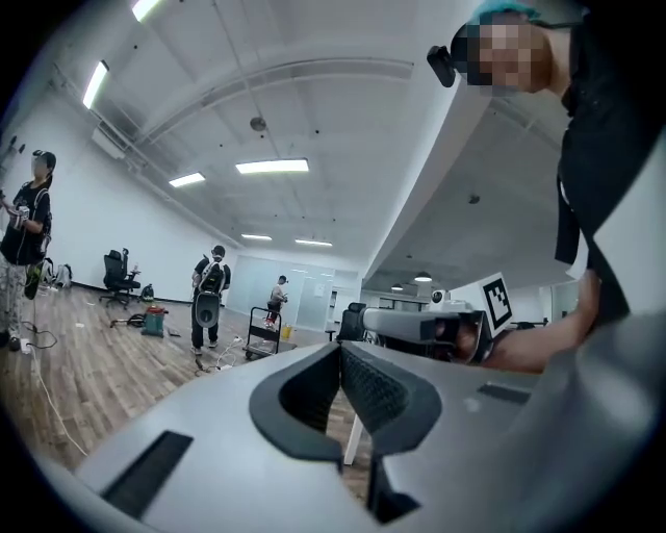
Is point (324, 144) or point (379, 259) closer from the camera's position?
point (324, 144)

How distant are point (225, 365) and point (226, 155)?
3.95 metres

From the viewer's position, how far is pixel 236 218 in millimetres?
5328

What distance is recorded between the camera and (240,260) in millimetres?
6214

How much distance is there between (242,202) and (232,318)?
3.70m

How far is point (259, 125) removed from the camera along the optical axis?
1.36m

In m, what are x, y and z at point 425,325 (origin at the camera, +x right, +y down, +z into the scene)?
(0.096, 0.065, 0.146)

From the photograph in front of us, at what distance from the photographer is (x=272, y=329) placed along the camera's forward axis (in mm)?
2154

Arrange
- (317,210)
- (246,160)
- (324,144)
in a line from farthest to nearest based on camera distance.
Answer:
(317,210)
(246,160)
(324,144)

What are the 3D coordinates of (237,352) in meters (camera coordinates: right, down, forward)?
(-1.602, 1.468, 2.157)

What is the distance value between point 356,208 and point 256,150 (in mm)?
2816

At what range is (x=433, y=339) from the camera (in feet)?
0.48

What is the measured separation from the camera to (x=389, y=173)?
2819 mm

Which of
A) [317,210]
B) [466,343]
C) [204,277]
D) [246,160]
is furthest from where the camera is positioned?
[317,210]

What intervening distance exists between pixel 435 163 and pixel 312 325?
18.072ft

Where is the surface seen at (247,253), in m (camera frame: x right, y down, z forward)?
(-3.789, -0.461, 6.287)

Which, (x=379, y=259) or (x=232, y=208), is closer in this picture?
(x=379, y=259)

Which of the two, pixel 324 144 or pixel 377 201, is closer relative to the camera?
pixel 324 144

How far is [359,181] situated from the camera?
3.21 meters

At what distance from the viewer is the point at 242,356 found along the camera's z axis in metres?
2.07

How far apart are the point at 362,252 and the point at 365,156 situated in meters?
3.85

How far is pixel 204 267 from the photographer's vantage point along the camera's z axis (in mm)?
1815

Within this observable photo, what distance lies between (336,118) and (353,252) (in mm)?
4584
